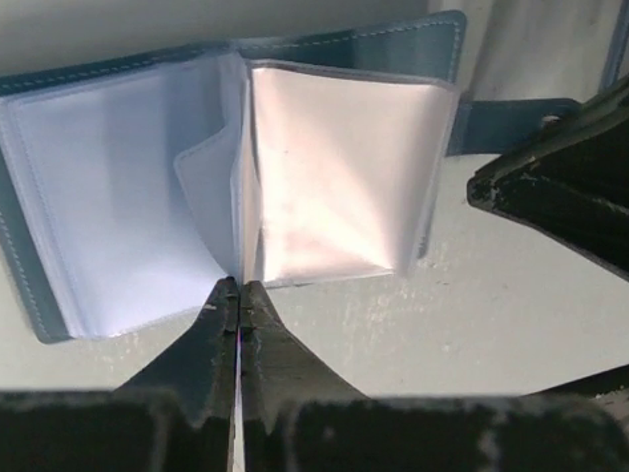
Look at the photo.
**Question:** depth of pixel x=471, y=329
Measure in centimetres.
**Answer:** Approximately 31.1 cm.

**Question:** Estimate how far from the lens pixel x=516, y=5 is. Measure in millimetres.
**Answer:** Looks like 210 mm.

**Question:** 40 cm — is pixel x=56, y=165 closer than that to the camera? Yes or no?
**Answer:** Yes

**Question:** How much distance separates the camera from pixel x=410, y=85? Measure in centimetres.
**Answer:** It's 18.2 cm away.

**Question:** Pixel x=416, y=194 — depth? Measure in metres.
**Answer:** Roughly 0.209 m from the viewpoint.

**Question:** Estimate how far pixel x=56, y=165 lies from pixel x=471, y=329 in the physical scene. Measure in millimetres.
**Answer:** I get 226 mm.

